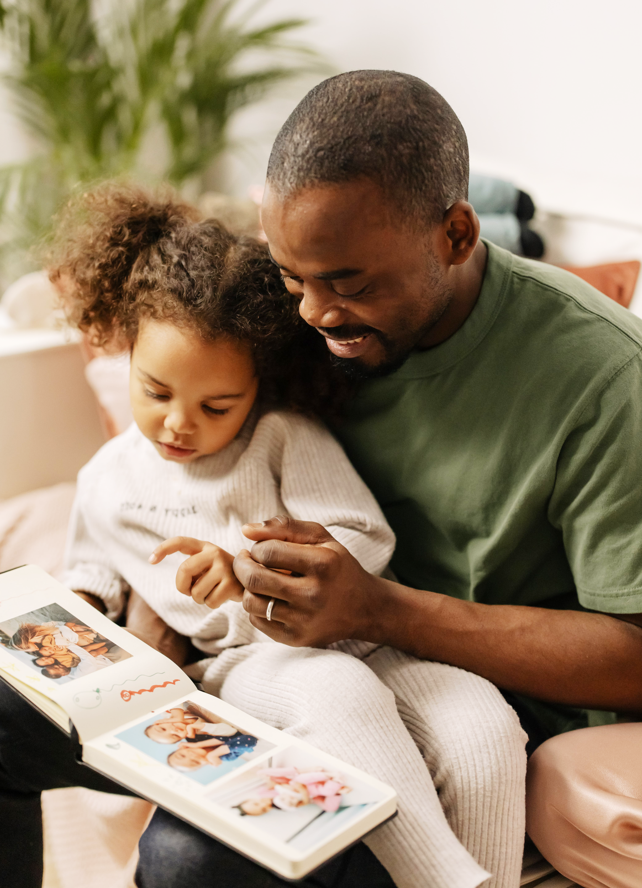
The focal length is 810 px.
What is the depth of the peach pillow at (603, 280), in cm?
144.9
